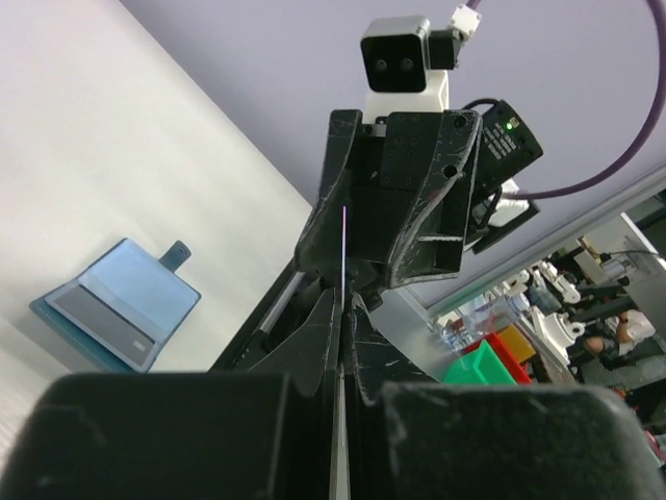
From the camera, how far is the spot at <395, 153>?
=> About 26.5 centimeters.
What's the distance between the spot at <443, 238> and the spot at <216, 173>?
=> About 47.0 centimeters.
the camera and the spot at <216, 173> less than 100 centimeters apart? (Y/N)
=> Y.
